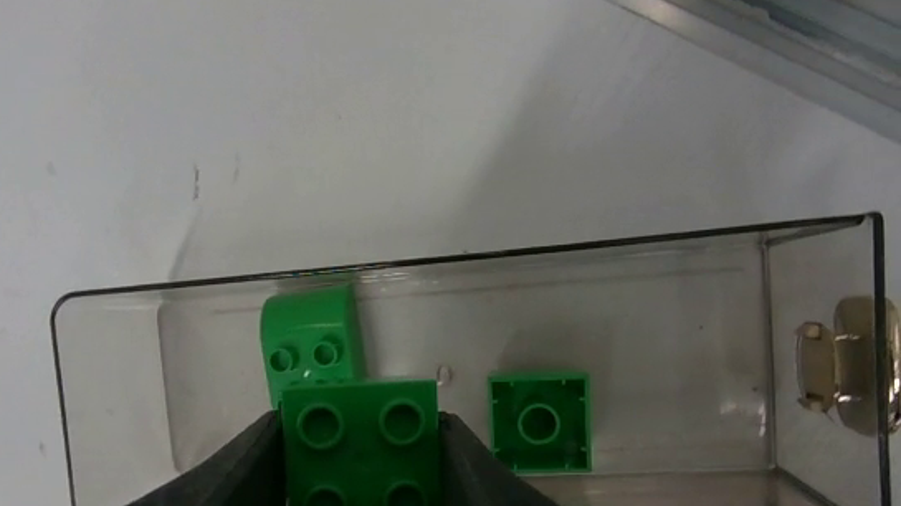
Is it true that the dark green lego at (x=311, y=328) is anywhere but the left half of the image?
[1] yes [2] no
2
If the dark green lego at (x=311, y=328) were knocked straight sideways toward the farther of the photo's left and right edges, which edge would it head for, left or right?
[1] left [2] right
2
